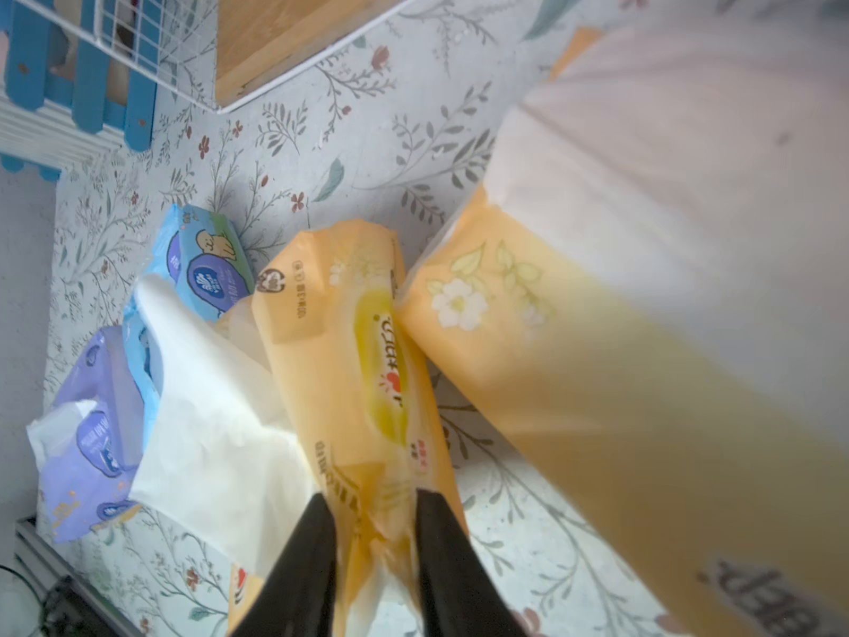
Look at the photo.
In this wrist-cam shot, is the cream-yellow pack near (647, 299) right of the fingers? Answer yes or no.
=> Yes
